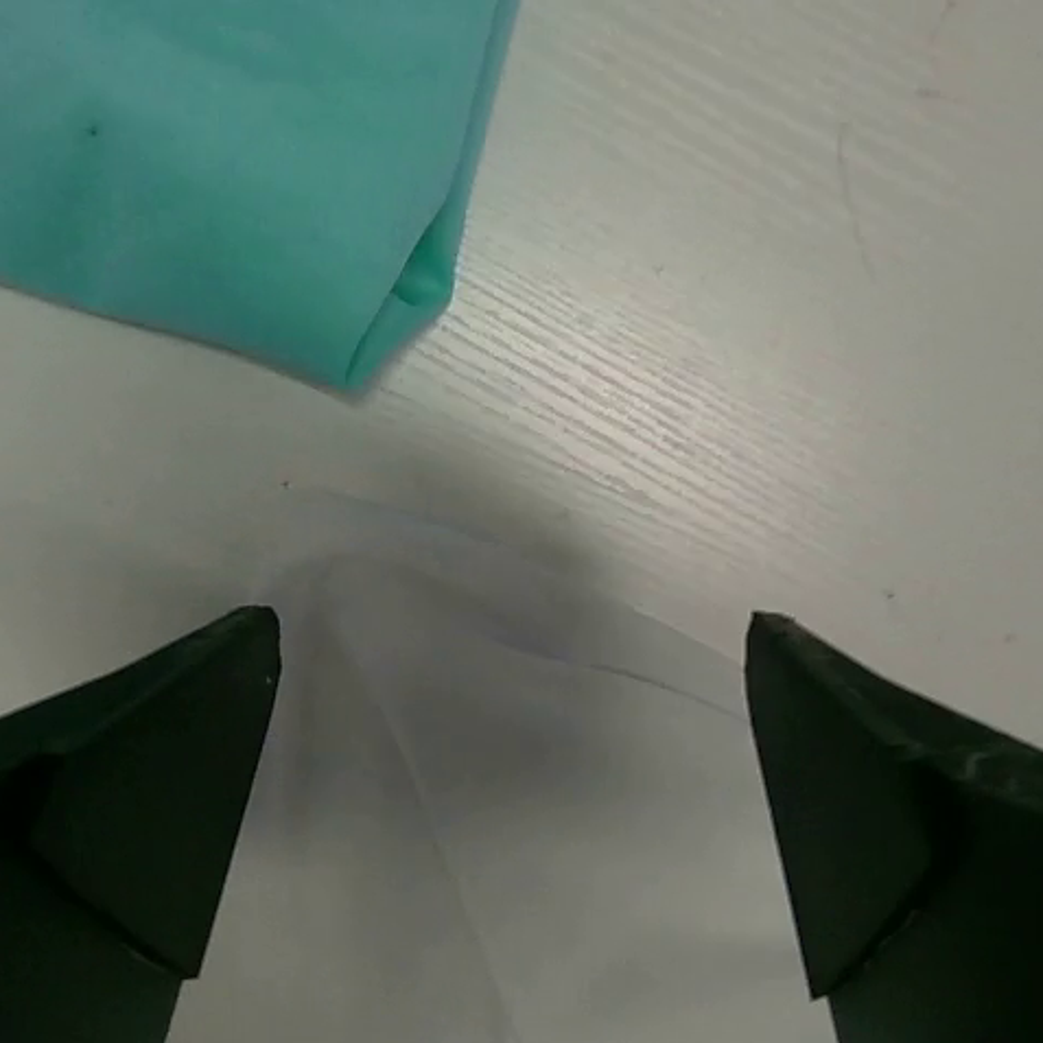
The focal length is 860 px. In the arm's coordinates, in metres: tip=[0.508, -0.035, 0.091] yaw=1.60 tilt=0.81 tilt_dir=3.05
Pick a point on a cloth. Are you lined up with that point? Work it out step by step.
Cloth: at (232, 173)
Where the gripper would land if it went straight down: (485, 574)
Gap right in the picture ≈ -0.052 m
Gap up in the picture ≈ 0.087 m
Picture right, in the arm's axes = (cos(yaw), sin(yaw)) = (cos(1.60), sin(1.60)) = (-0.029, 1.000)
Picture up, in the arm's axes = (-sin(yaw), cos(yaw)) = (-1.000, -0.029)
Move = gap right × picture right + gap up × picture up = -0.052 × (-0.029, 1.000) + 0.087 × (-1.000, -0.029) = (-0.085, -0.055) m
Goal = tip + move = (0.508, -0.035) + (-0.085, -0.055) = (0.423, -0.090) m
Distance to move = √((-0.085)² + (-0.055)²) = 0.101 m
Lined up (within 0.02 m)? 0.101 ≥ 0.02, so no
